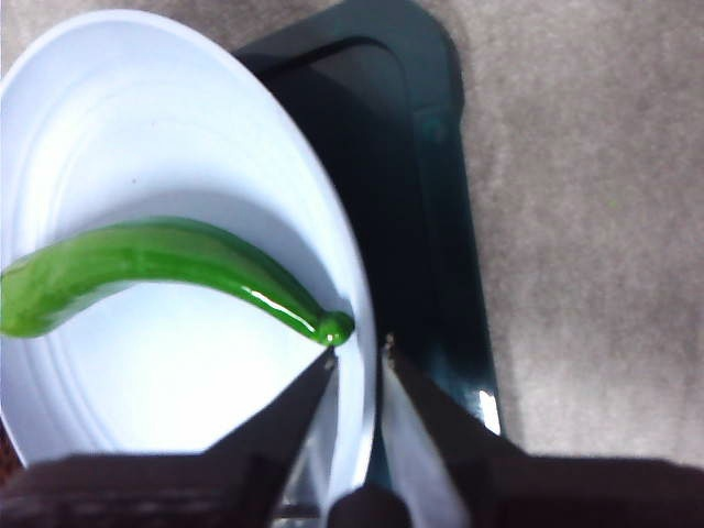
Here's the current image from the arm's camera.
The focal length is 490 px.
Find the distance between the spot at <303, 323> and the camera. I need it in inches. Leave out the unit.
5.6

Tell me the distance from the viewpoint to the spot at <550, 319>. I need it in inches. Leave out the unit.
5.2

Determine whether the spot at <424, 47> is positioned at a distance of less than 2 in from the camera.
no

Depth-wise, the spot at <61, 334> or the spot at <546, 336>: which comes first?
spot at <546, 336>

Please tell me the depth of the spot at <210, 361> as seen from the camera. I need it in inches. Leave out the unit.
7.4

What depth would a depth sensor at the camera report for the spot at <329, 210> in inches? Leave out the unit.
4.9

